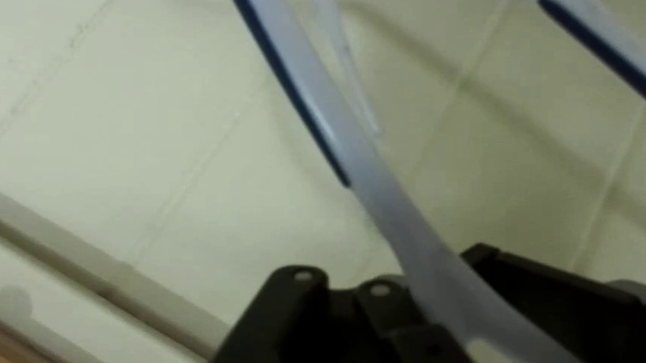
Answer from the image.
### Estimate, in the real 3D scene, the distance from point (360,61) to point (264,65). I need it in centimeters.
4.6 cm

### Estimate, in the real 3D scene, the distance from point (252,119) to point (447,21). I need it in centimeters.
11.0 cm

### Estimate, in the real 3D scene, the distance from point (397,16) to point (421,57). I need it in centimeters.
2.5 cm

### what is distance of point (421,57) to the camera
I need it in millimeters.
272 mm

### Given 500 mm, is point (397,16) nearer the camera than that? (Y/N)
Y

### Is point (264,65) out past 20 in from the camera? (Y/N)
N

